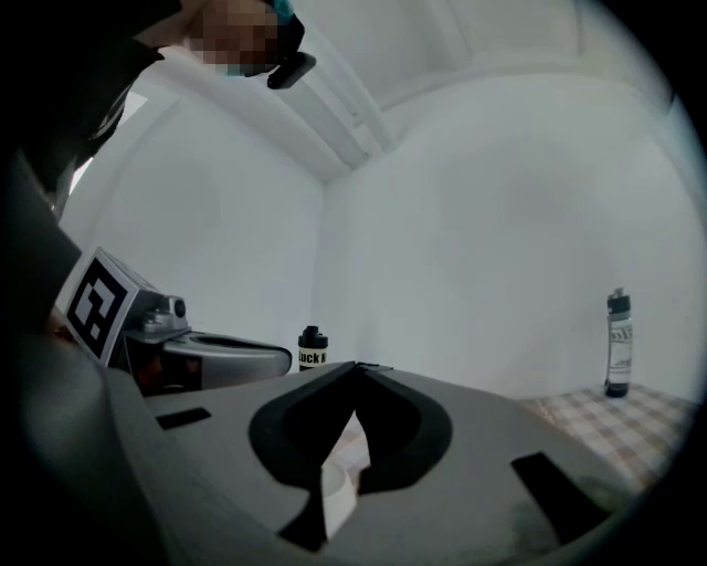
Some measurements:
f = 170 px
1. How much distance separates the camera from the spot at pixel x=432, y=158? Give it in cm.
~60.1 cm
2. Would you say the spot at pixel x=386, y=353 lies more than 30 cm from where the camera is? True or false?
True
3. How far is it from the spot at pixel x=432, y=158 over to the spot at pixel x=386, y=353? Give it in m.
~0.833 m
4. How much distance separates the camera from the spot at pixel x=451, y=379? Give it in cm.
~41.3 cm
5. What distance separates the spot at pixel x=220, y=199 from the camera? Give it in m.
~0.511 m
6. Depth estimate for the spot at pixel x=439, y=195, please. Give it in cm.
~55.8 cm
